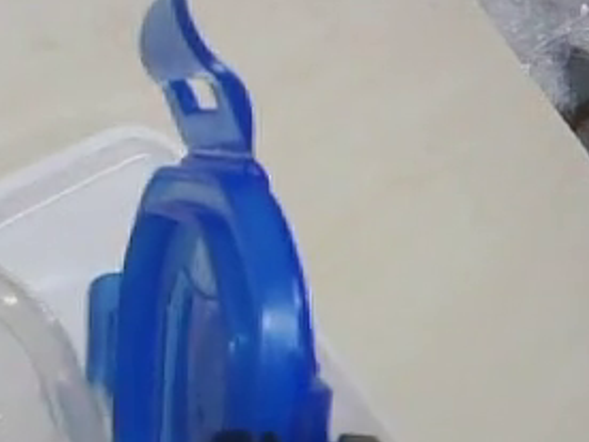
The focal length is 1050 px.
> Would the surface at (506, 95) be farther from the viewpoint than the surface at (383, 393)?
Yep
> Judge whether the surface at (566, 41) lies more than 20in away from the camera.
Yep
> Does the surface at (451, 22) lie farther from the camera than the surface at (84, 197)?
Yep
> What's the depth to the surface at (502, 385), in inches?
23.0in
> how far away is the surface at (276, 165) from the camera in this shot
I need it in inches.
21.8in
